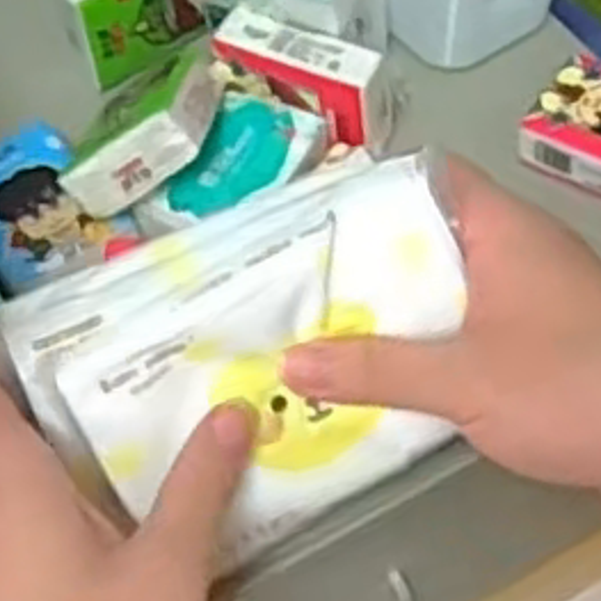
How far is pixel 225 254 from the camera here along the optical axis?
0.42m

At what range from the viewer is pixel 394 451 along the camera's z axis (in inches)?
17.45

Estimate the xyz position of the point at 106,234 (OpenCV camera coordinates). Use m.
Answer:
(-0.076, -0.027, 0.531)

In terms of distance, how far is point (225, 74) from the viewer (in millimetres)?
561

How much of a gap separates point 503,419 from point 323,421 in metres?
0.07

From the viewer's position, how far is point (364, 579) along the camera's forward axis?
552 mm

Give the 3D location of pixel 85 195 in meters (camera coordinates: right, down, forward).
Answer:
(-0.083, -0.041, 0.519)

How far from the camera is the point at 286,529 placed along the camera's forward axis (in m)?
0.44

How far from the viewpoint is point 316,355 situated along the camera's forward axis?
1.401 feet

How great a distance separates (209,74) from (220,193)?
0.06 metres

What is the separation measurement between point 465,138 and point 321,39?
0.09m

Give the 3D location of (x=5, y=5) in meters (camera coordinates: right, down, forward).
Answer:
(-0.151, -0.151, 0.679)

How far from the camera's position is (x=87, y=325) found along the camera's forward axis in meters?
0.41

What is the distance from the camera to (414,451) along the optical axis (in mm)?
445

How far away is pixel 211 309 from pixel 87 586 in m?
0.09

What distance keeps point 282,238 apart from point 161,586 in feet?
0.36

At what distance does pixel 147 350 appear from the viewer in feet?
1.32

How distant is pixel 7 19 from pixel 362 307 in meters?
0.34
